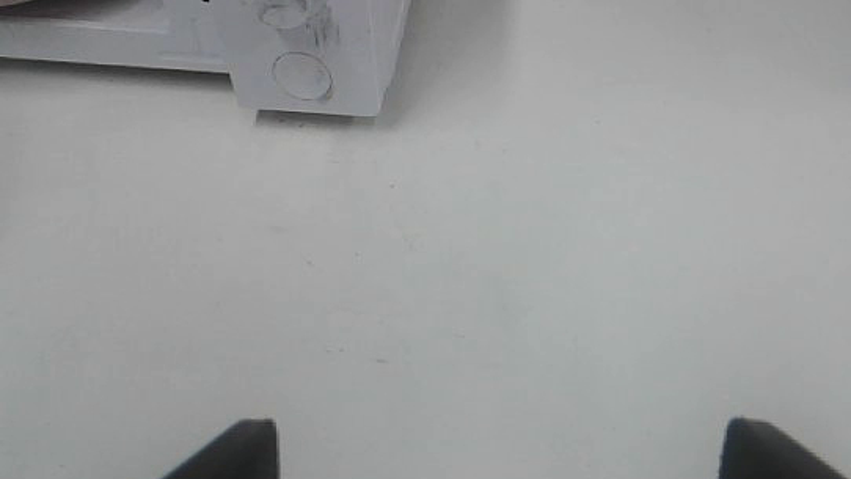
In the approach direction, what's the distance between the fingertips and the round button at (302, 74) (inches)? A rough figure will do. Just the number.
16

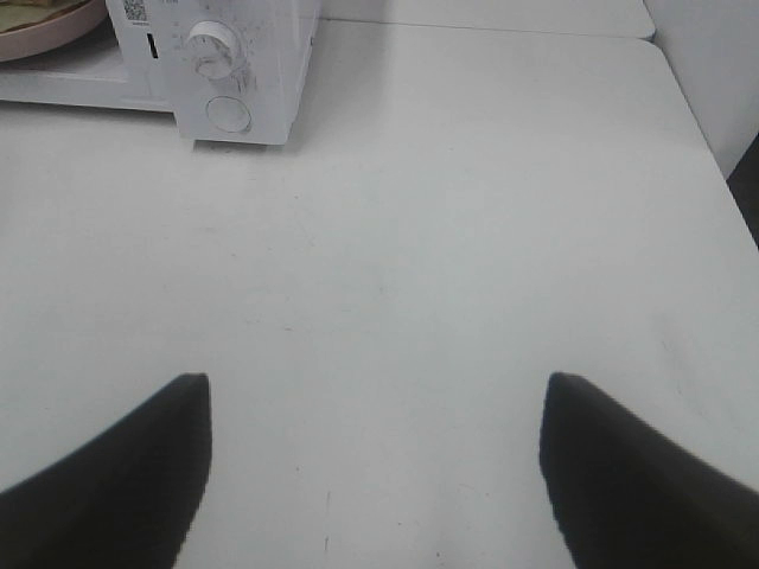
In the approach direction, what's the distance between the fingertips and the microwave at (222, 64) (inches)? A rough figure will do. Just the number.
14

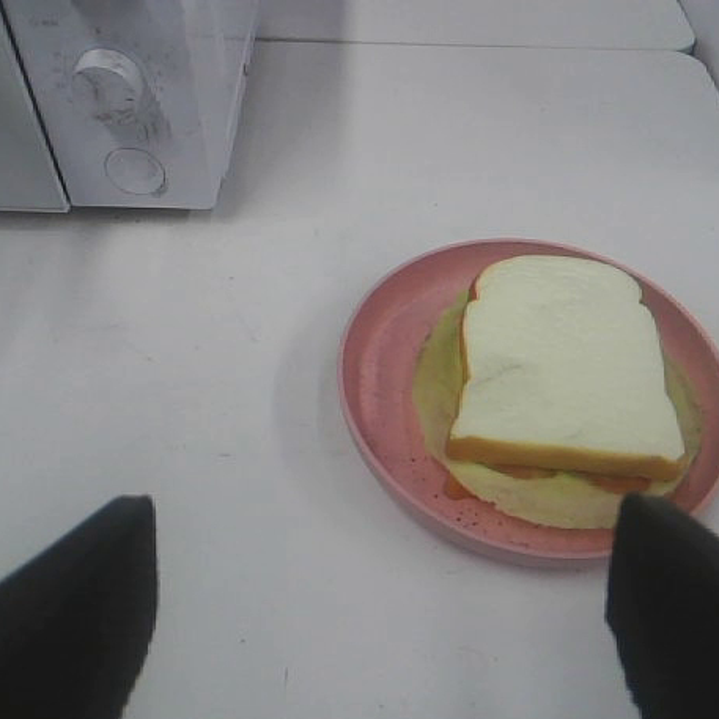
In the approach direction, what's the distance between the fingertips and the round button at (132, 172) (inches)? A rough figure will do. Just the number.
16

